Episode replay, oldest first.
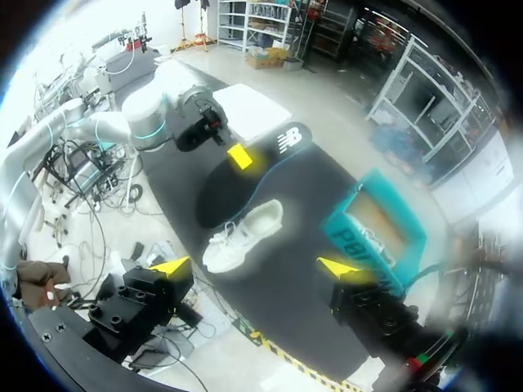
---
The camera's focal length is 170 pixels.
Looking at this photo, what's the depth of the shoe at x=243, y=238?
41.4 centimetres
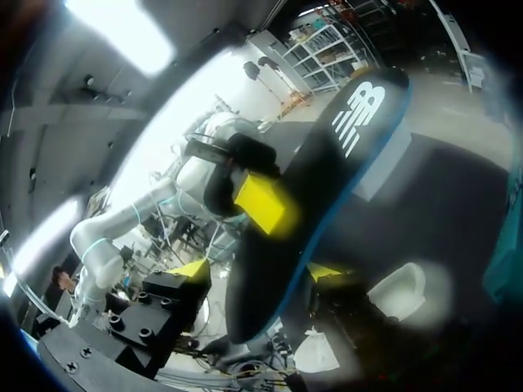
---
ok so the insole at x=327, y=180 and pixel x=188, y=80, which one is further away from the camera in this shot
pixel x=188, y=80
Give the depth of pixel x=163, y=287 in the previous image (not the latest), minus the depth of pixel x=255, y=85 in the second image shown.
-383.1 centimetres
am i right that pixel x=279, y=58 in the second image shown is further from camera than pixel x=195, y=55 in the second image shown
yes
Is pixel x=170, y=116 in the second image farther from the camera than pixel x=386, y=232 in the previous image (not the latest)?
yes
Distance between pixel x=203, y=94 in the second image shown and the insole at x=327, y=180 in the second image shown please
464.3 centimetres
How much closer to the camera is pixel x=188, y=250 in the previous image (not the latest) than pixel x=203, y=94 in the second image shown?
314.8 centimetres
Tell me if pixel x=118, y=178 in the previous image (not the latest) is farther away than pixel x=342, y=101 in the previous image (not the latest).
no
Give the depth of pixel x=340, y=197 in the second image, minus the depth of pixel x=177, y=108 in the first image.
-23.6 centimetres
